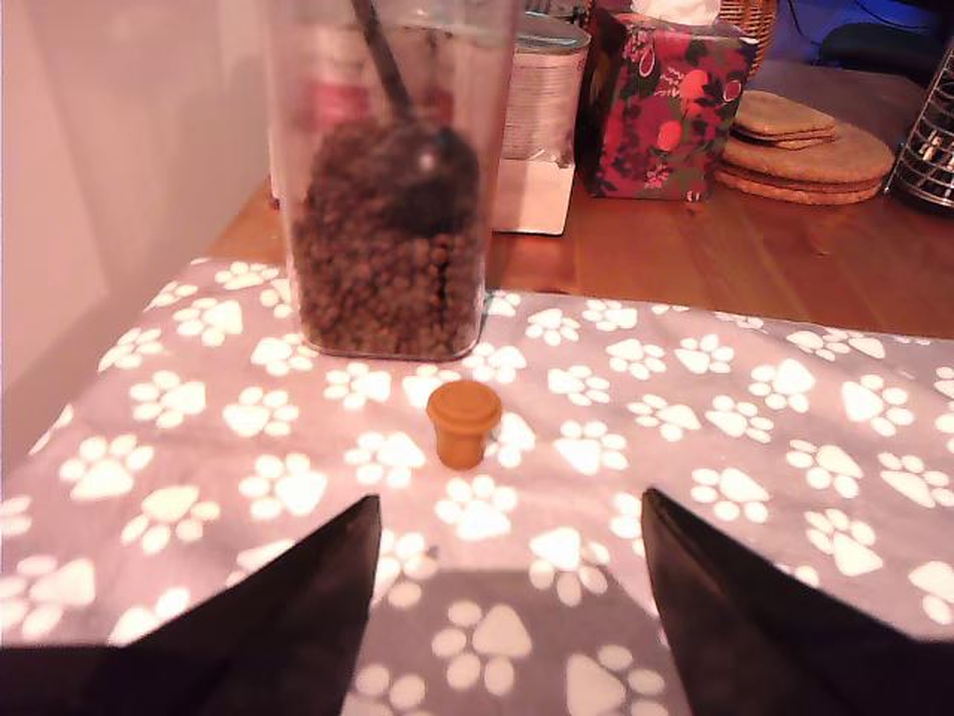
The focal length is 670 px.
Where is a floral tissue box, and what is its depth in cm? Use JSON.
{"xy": [664, 82], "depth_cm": 47.5}
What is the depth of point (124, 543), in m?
0.242
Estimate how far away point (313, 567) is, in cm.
9.7
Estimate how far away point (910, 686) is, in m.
0.055
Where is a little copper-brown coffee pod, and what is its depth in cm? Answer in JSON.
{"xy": [465, 409], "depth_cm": 27.0}
